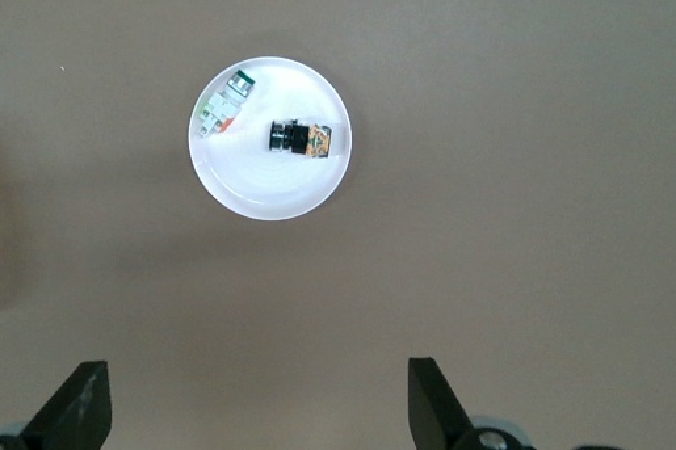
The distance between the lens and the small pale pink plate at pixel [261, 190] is 59.9 cm.
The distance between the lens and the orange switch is 56.1 cm.
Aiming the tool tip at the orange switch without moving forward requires 1.9 cm to the right and 6.5 cm up.
